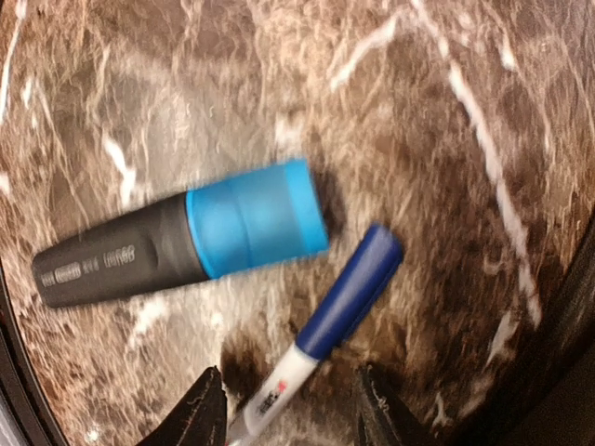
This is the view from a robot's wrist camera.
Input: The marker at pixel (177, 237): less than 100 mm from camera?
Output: yes
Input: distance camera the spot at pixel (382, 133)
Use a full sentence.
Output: From the viewpoint of this photo, the spot at pixel (382, 133) is 88 mm away.
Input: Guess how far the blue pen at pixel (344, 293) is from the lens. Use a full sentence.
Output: The camera is separated from the blue pen at pixel (344, 293) by 85 mm.
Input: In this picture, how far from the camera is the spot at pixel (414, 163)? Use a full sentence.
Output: The range from the camera to the spot at pixel (414, 163) is 88 mm.
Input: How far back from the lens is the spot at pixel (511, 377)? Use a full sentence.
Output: From where the picture was taken, the spot at pixel (511, 377) is about 91 mm away.
